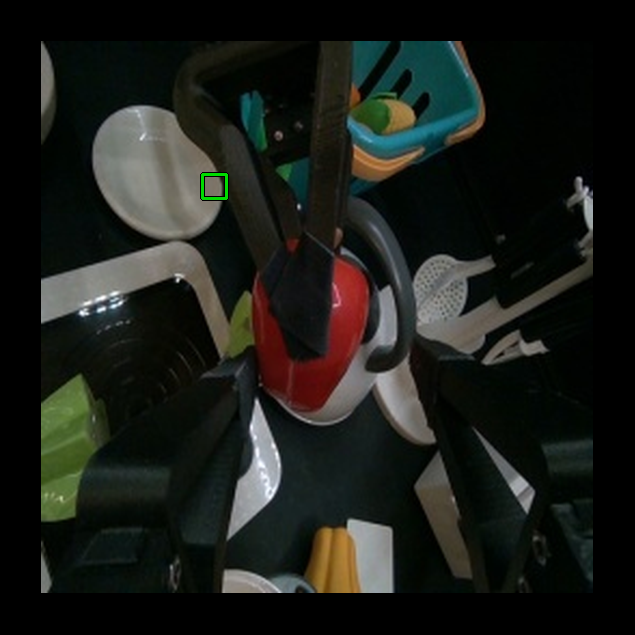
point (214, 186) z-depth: 11.7 in
